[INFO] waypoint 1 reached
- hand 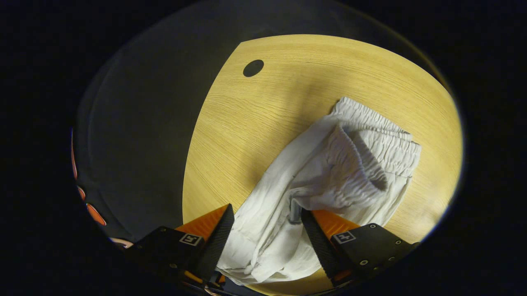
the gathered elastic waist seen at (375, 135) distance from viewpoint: 11.2 centimetres
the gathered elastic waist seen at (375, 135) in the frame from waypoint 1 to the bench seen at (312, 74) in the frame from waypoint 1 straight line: 14.5 centimetres
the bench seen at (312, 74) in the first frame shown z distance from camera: 17.2 centimetres
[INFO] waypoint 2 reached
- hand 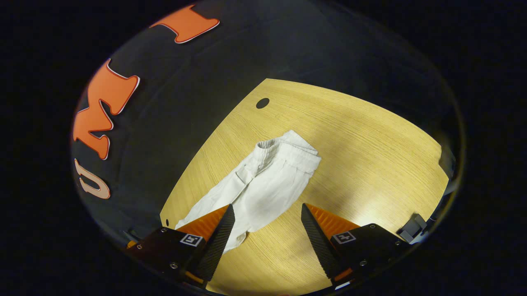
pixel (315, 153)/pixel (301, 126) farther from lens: Pixel (301, 126)
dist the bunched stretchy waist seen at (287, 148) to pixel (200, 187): 34.5 centimetres
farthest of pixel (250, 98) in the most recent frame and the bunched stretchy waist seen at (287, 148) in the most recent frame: Pixel (250, 98) in the most recent frame
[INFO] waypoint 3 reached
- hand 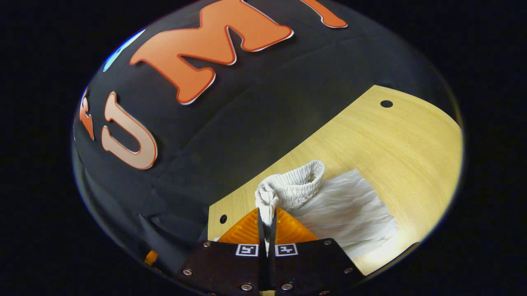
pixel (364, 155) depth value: 32.7 centimetres
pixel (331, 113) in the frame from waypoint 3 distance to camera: 53.9 centimetres
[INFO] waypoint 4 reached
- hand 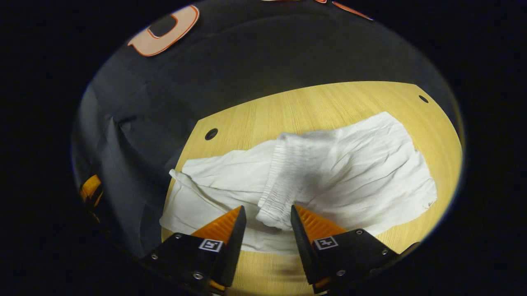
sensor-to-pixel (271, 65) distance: 31.6 centimetres
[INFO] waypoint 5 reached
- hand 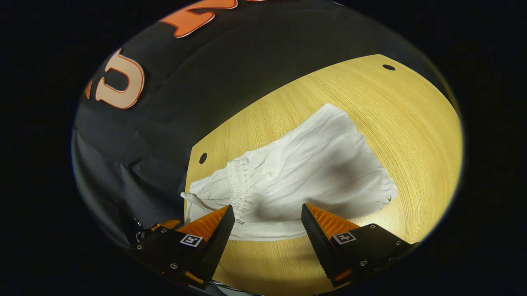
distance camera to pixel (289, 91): 43.7 centimetres
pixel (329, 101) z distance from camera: 30.8 centimetres
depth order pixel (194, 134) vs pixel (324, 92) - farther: Pixel (194, 134)
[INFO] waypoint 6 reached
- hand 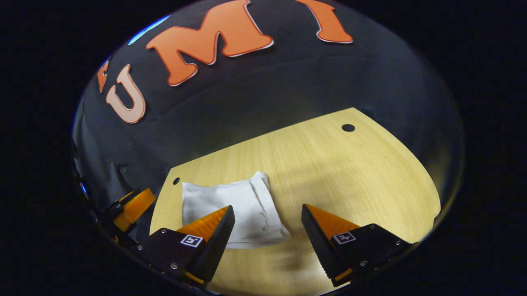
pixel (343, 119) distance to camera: 50.3 centimetres
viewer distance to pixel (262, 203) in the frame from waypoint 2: 25.7 centimetres
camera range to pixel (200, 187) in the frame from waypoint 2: 41.6 centimetres
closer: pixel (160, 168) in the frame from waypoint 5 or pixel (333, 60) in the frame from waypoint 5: Pixel (333, 60) in the frame from waypoint 5
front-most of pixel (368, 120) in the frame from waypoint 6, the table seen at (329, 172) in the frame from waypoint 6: The table seen at (329, 172) in the frame from waypoint 6
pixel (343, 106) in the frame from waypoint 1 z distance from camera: 13.4 centimetres
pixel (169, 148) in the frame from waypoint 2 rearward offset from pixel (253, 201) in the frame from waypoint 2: 17.3 centimetres
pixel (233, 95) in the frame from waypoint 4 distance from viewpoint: 41.9 centimetres
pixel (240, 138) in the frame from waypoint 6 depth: 60.0 centimetres
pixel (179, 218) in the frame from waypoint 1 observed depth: 42.9 centimetres
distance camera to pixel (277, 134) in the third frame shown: 54.4 centimetres
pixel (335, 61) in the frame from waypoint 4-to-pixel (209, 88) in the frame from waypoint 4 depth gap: 11.1 centimetres
